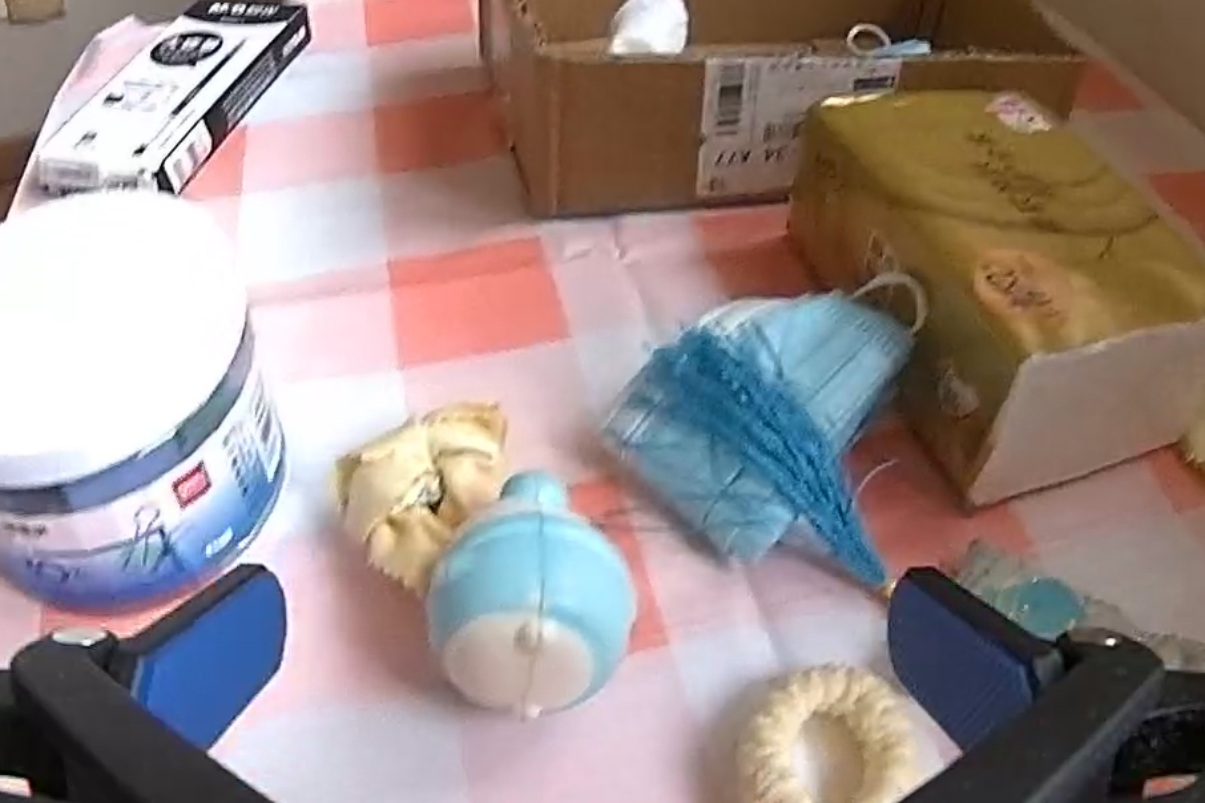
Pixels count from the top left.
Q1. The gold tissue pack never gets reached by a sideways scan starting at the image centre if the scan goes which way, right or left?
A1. Left.

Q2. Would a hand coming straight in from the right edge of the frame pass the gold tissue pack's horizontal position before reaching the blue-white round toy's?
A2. Yes.

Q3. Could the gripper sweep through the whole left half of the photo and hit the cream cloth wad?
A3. Yes.

